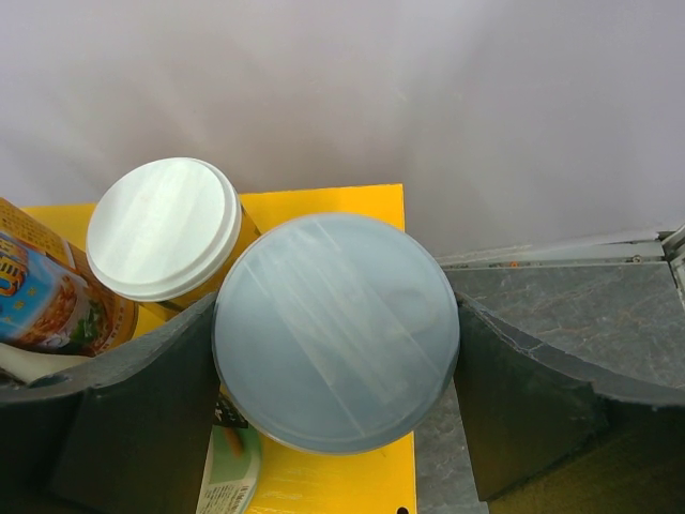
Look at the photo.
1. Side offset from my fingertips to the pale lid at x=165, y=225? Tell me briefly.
Maybe 0.070 metres to the left.
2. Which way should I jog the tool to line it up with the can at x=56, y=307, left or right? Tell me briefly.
The can at x=56, y=307? left.
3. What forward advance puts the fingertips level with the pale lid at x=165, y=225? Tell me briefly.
Around 0.036 metres to go.
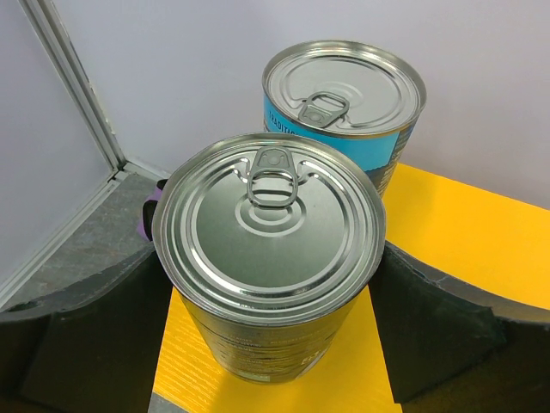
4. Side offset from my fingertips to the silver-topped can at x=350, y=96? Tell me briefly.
Maybe 0.042 metres to the right.
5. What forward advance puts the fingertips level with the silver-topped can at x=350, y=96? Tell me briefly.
Around 0.074 metres to go.
